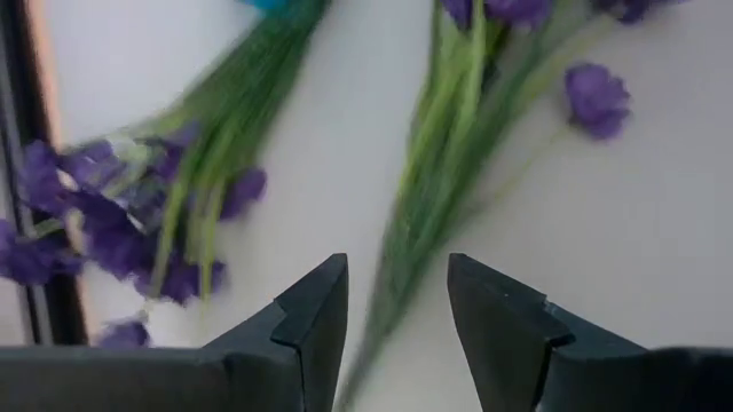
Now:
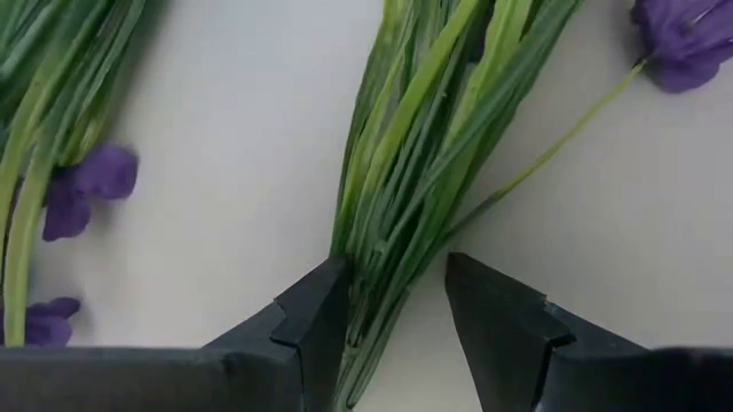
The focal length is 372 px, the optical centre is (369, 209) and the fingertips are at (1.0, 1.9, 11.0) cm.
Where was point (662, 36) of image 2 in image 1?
[579, 107]
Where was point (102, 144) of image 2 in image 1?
[248, 167]
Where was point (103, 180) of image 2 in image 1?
[247, 189]
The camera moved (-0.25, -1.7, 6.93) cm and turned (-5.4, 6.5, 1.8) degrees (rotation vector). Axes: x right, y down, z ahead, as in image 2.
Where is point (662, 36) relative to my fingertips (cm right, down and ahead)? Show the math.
Same point in image 1: (579, 107)
Lens distortion: small
With the camera's turn undone = (579, 107) rotated by (5.4, -6.5, -1.8) degrees = (528, 69)
Shift in x = 528 − 662 = -134 px
Pixels from centre = 528 − 369 = 159 px
Depth = (focal length × move right − pixels from centre × move ahead) ÷ shift = (372 × (-0.25) − 159 × 6.93) ÷ (-134) = (-93 − 1101.87) ÷ (-134) = -1194.87 ÷ (-134) = 8.9 cm
Right of the camera = (x − centre x) × depth ÷ focal length = (662 − 369) × 8.9 ÷ 372 = 7.0 cm
Down from the camera = (y − centre y) × depth ÷ focal length = (36 − 209) × 8.9 ÷ 372 = -4.1 cm
From the fingertips = (right, down, depth) − fingertips = (7.0, -4.1, 8.9) − (1.0, 1.9, 11.0) = (6.0, -6.0, -2.1) cm
Between the fingers? no
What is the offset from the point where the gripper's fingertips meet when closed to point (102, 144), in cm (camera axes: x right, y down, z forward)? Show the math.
Same point in image 1: (248, 167)
Lens distortion: small
With the camera's turn undone = (248, 167) rotated by (5.4, -6.5, -1.8) degrees = (195, 133)
Shift in x = 195 − 102 = 93 px
Pixels from centre = 195 − 369 = -174 px
Depth = (focal length × move right − pixels from centre × move ahead) ÷ shift = (372 × (-0.25) − (-174) × 6.93) ÷ 93 = (-93 − (-1205.82)) ÷ 93 = 1112.82 ÷ 93 = 12.0 cm
Right of the camera = (x − centre x) × depth ÷ focal length = (102 − 369) × 12.0 ÷ 372 = -8.6 cm
Down from the camera = (y − centre y) × depth ÷ focal length = (144 − 209) × 12.0 ÷ 372 = -2.1 cm
From the fingertips = (right, down, depth) − fingertips = (-8.6, -2.1, 12.0) − (1.0, 1.9, 11.0) = (-9.6, -4.0, 1.0) cm
Between the fingers? no
